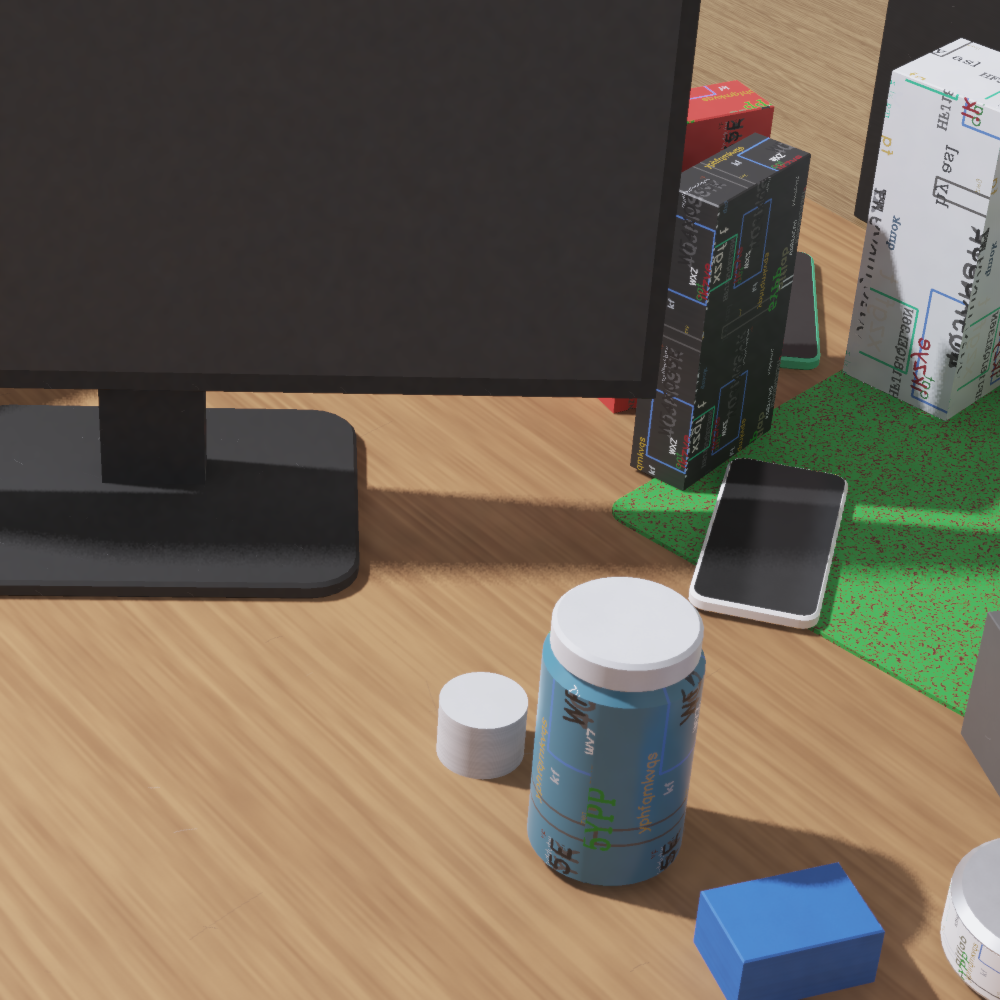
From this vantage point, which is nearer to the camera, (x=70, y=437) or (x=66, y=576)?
(x=66, y=576)

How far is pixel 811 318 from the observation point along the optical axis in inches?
57.27

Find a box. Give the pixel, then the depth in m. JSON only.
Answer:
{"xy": [788, 935], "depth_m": 0.974}

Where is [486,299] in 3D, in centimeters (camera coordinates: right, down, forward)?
(-0.7, -10.3, 119.6)

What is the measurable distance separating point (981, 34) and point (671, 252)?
176.2cm

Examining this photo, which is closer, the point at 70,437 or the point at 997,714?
the point at 997,714

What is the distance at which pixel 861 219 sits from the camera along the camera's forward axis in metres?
3.083

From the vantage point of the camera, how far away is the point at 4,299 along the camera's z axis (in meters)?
1.178

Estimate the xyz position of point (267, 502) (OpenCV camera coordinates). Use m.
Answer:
(-0.125, 0.001, 1.251)

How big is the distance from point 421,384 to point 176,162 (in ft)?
0.580

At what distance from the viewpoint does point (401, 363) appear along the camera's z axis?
3.984 ft

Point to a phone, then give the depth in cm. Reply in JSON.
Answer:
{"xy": [770, 543], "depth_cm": 124.5}

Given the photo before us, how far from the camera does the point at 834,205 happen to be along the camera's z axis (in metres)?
3.120

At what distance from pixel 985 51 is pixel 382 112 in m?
0.393

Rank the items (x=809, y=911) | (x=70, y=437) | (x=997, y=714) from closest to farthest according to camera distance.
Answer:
1. (x=809, y=911)
2. (x=997, y=714)
3. (x=70, y=437)

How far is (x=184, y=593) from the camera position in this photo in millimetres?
1190

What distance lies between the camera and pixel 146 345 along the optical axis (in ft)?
3.932

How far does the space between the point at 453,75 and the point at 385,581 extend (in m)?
0.266

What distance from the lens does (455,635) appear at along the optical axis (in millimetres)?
1181
